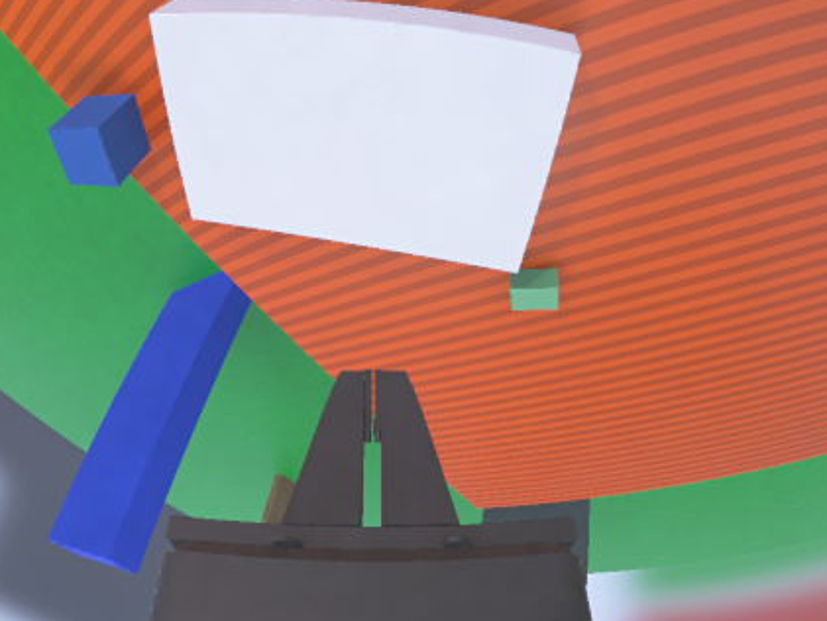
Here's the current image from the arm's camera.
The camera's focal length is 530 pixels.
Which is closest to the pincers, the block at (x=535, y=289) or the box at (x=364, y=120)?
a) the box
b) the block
a
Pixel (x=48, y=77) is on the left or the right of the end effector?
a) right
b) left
b
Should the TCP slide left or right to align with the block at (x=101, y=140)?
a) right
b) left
b
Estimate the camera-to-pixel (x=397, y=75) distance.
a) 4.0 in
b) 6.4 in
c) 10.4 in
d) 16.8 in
c
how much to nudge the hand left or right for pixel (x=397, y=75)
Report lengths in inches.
0.4 in right
